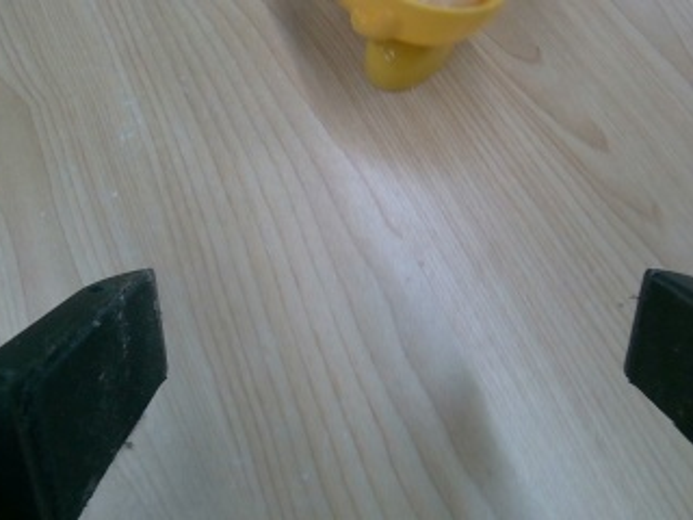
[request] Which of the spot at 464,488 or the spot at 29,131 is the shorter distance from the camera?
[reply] spot at 464,488
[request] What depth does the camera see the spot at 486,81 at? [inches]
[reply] 8
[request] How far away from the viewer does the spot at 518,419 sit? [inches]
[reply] 6
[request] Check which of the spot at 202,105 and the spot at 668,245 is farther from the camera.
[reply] spot at 202,105
